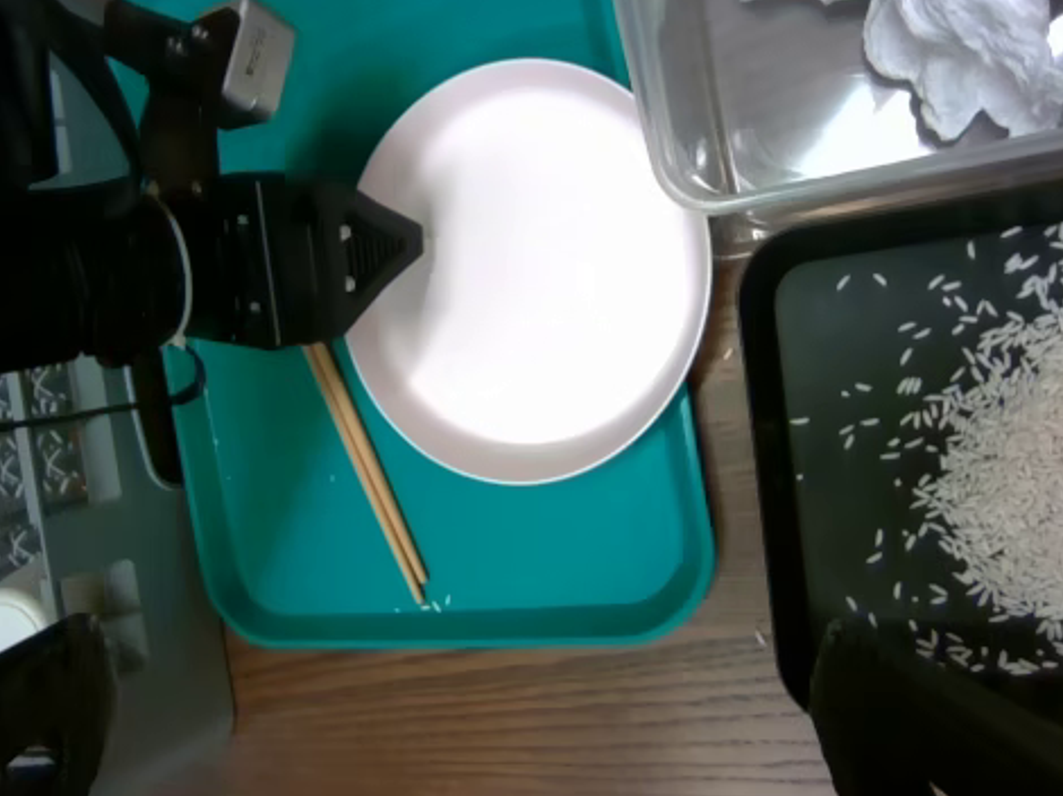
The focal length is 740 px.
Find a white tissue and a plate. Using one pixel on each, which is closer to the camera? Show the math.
White tissue: at (955, 37), depth ≈ 23.0 cm
Plate: at (523, 344), depth ≈ 35.0 cm
Depths: 23.0 < 35.0
Closer: white tissue
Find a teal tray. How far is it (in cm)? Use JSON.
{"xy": [568, 561], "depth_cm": 35.1}
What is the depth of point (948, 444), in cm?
27.4
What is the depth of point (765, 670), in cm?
31.3
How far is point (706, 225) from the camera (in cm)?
29.9
